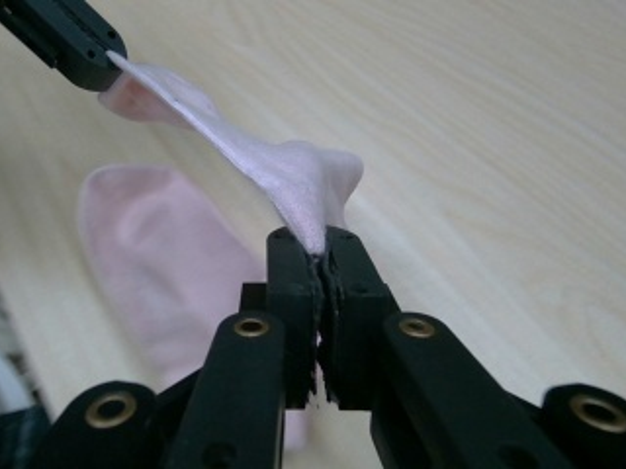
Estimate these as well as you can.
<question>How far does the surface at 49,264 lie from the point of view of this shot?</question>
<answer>23.9 cm.</answer>
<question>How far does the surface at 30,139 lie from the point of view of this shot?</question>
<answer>28.2 cm.</answer>
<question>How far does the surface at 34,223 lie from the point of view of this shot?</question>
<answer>25.1 cm.</answer>
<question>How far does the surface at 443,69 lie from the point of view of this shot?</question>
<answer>32.9 cm.</answer>
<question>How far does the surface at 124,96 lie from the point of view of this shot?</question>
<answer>16.3 cm.</answer>
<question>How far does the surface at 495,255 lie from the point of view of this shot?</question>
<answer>25.6 cm.</answer>
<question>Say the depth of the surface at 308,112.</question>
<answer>30.4 cm.</answer>
